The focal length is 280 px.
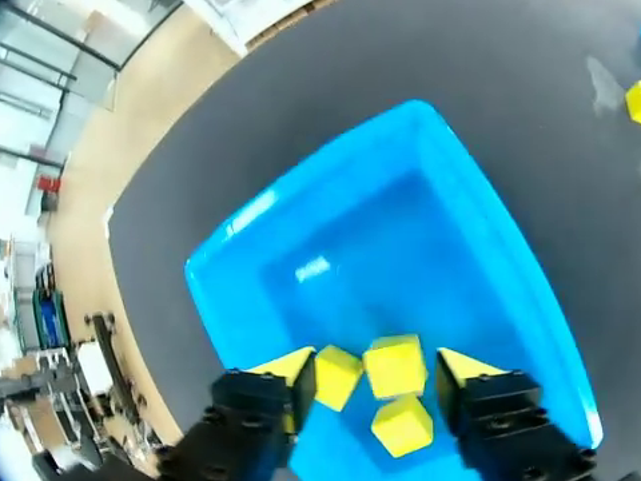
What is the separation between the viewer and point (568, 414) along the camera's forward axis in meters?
0.096

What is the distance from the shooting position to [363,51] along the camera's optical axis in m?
0.211

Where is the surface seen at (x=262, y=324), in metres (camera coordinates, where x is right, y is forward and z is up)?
(-0.043, 0.195, -0.059)

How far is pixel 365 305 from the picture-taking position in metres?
0.189

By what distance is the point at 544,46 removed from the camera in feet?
0.494

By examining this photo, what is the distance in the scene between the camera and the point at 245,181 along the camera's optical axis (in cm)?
23.6

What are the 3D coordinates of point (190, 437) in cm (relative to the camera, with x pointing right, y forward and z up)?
(-3.8, 5.6, -5.1)

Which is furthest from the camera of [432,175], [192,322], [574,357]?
[192,322]

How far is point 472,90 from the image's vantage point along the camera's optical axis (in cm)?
17.5

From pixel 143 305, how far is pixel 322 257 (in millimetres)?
233

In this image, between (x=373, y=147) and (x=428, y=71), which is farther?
(x=428, y=71)

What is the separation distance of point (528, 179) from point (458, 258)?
0.079 m

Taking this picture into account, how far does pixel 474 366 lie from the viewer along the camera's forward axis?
0.081 meters

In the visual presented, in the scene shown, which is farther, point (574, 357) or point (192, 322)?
point (192, 322)

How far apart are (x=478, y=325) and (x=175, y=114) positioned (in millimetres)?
1735

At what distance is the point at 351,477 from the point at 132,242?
0.330m

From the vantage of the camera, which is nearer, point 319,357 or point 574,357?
point 574,357

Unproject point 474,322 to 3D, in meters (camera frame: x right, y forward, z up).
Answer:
(0.102, 0.162, -0.056)

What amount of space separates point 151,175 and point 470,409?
0.361 meters

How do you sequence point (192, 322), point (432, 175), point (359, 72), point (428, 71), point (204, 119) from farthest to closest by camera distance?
point (204, 119)
point (192, 322)
point (359, 72)
point (428, 71)
point (432, 175)

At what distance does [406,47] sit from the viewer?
197mm

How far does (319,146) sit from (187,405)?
0.294 meters

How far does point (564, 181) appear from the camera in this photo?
0.145m
